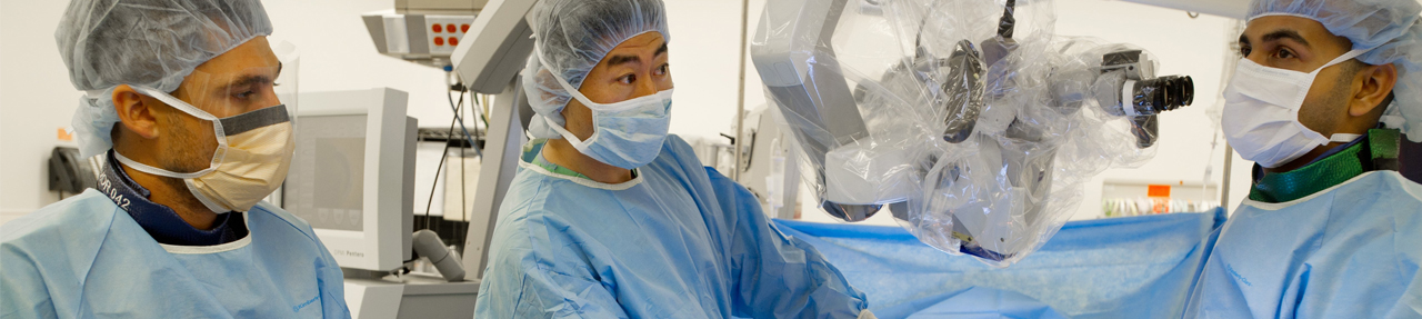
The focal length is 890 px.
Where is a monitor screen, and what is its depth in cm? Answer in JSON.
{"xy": [329, 172], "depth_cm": 155.3}
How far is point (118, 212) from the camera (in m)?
0.85
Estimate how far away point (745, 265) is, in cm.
130.5
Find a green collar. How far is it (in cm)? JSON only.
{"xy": [1331, 170], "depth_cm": 112.2}
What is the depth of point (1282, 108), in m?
1.12
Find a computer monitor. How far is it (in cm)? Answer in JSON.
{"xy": [356, 176], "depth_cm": 152.6}
